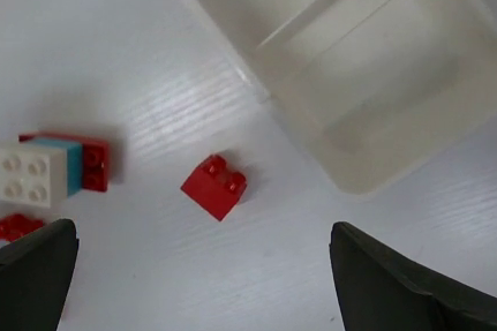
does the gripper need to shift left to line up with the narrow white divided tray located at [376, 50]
Nope.
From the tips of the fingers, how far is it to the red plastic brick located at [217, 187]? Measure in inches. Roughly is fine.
Around 5 in.
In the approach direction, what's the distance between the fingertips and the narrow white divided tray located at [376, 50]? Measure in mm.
Around 135 mm.
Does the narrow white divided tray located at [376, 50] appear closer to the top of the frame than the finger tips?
Yep.
